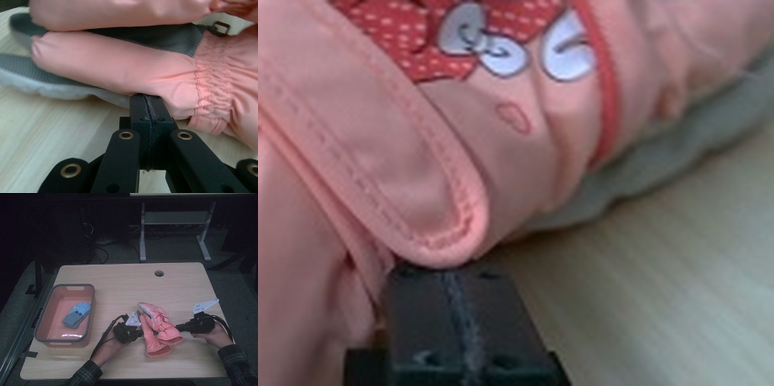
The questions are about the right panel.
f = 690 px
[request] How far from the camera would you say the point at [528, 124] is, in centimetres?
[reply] 11.0 centimetres.
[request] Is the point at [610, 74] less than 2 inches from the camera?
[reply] No.
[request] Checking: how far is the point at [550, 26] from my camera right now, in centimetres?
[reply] 13.6 centimetres.
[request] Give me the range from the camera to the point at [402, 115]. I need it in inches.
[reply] 3.7 inches.
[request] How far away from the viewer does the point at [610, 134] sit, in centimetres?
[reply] 12.5 centimetres.
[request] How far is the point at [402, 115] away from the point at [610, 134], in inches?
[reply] 1.7 inches.
